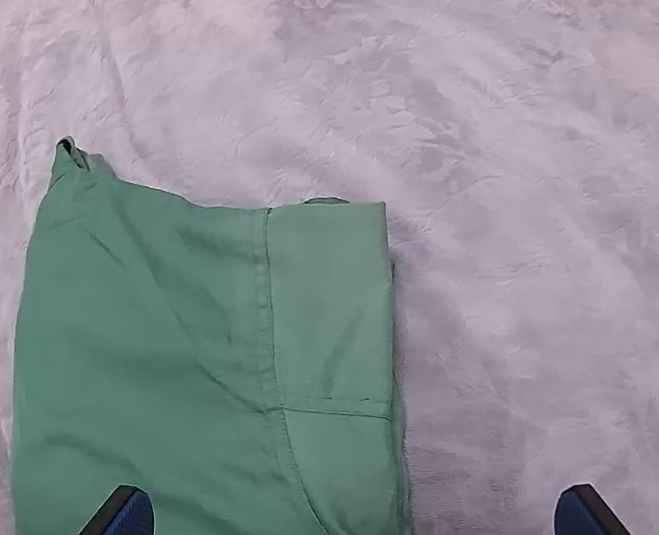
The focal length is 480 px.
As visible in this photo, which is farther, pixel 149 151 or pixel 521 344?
pixel 149 151

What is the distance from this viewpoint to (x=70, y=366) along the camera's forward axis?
25.4cm

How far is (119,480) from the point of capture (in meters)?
0.228

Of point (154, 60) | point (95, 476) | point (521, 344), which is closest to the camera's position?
point (95, 476)

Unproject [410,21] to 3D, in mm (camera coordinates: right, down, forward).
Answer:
(70, -230, 396)

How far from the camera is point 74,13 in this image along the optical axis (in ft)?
1.600

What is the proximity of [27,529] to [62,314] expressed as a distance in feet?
0.450

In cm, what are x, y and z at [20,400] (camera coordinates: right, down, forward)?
(-20.1, 7.5, 25.3)

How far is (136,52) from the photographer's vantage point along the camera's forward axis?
428 mm

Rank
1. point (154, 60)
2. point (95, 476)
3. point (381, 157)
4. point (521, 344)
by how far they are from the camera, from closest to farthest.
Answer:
point (95, 476) < point (521, 344) < point (381, 157) < point (154, 60)

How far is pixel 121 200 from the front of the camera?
29.7cm

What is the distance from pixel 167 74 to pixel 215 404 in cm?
31.5

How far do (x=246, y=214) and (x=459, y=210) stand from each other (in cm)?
14.7

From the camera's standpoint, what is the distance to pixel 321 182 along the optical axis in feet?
1.140

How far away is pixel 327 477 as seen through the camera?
0.223 meters

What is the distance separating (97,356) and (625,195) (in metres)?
0.381

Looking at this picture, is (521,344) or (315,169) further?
(315,169)

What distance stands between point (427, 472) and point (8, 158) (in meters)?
0.471

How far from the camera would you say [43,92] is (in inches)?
17.20

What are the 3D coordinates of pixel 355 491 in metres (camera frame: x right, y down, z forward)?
(0.012, 0.111, 0.219)

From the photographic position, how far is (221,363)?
0.247 meters

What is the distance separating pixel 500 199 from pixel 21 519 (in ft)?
1.275

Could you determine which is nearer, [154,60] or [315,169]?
[315,169]
